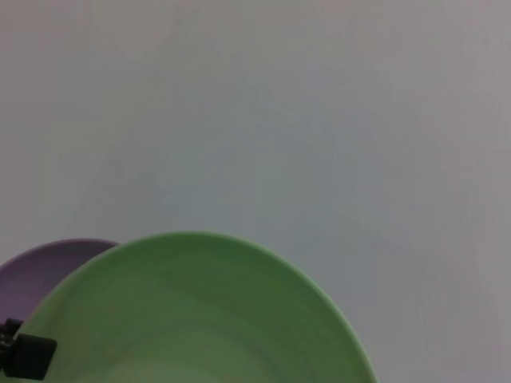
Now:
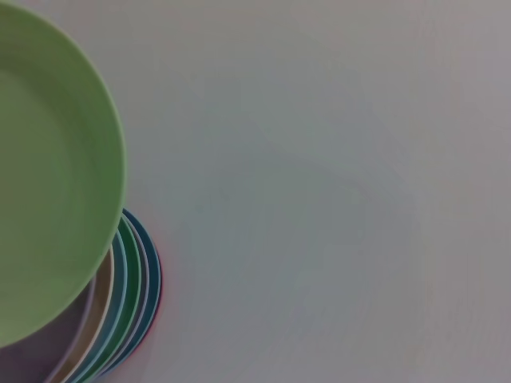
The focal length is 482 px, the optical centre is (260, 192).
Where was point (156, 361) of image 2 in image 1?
out of view
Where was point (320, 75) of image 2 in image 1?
[391, 152]
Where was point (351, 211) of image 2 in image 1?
[428, 291]
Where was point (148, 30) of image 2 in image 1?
[223, 109]
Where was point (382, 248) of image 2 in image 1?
[461, 330]
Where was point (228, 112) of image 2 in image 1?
[301, 188]
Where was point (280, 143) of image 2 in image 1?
[353, 219]
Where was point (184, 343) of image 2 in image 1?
out of view
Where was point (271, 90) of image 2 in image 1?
[343, 167]
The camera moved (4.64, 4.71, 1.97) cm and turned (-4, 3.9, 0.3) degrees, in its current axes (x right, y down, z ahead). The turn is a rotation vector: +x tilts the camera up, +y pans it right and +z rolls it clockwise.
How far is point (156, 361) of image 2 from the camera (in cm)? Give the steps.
Match in image 1: out of view, so can't triangulate
Estimated depth ~ 50.9 cm
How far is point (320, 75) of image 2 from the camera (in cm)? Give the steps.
Match in image 1: (391, 152)
Lens distortion: small
Without the rotation = (391, 152) rotated by (4, -3.9, -0.3) degrees = (357, 118)
Shift in y = 118 - 75 = 43 px
Pixels from centre = 118 - 192 = -74 px
Depth = (focal length * move down - pixels from centre * move ahead) / shift = (482 * 4.71 - (-74) * 1.97) / 43 = (2270.22 - (-145.78)) / 43 = 2416 / 43 = 56.2 cm
